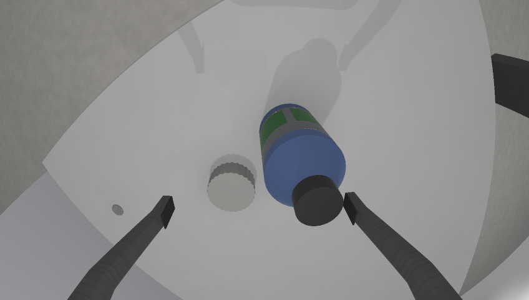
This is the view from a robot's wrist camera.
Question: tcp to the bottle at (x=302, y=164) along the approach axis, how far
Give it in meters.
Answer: 0.013 m

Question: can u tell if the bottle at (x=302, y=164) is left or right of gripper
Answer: right

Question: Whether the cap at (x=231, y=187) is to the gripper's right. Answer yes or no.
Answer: no

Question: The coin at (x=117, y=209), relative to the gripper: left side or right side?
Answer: left

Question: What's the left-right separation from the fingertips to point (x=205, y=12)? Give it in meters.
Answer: left by 0.048 m

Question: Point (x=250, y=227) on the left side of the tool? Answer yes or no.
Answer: yes

